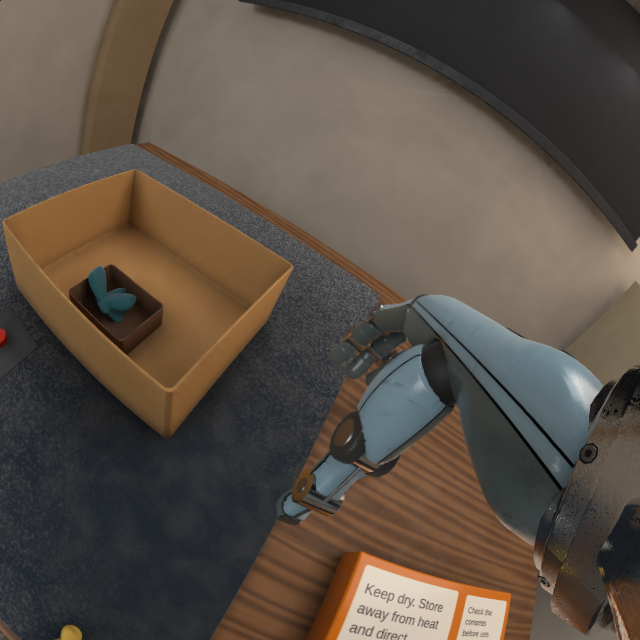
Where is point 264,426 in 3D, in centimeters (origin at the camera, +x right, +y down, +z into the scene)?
(-8.3, 15.9, 43.1)

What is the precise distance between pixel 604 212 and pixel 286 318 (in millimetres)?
1312

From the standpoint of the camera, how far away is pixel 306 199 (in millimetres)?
1408

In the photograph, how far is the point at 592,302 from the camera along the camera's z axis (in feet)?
3.572

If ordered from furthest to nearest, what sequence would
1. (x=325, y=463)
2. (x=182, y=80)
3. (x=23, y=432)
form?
(x=182, y=80), (x=23, y=432), (x=325, y=463)

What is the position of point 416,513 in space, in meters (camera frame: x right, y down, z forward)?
(0.167, 0.334, 0.433)

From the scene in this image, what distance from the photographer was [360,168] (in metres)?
1.236

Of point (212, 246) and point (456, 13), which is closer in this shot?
point (212, 246)

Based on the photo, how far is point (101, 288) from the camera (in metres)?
0.398

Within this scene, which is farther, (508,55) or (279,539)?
(508,55)

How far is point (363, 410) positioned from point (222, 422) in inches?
13.78

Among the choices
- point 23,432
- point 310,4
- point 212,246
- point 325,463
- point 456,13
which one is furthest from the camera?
point 310,4

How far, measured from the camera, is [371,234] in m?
1.390

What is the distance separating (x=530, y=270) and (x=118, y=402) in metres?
1.544

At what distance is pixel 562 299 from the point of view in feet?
3.805

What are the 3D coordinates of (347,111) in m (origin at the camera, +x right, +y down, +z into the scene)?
(0.120, -0.909, 1.107)

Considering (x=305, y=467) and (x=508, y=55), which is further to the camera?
(x=508, y=55)

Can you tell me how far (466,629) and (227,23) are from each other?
7.312ft

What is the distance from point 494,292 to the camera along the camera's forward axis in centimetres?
129.9

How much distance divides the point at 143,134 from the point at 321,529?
2.208 meters

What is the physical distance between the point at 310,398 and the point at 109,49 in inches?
74.00

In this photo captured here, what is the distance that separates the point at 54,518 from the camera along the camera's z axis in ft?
0.663

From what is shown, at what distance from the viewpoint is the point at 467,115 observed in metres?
0.938
